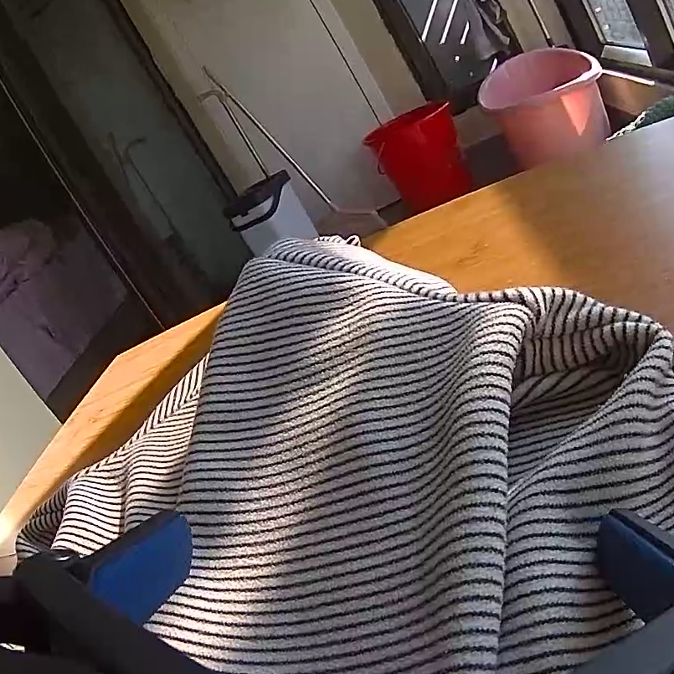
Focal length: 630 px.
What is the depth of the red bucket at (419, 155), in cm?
222.5
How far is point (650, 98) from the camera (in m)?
1.619
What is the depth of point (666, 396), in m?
0.134
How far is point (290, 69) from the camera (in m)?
2.130
